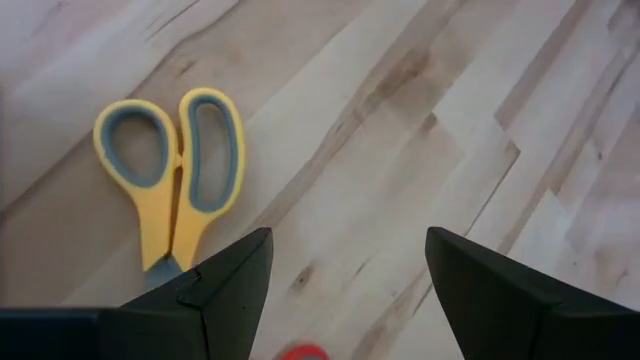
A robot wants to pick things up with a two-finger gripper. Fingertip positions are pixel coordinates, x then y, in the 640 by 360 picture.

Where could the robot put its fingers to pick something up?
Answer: [[77, 150], [250, 191]]

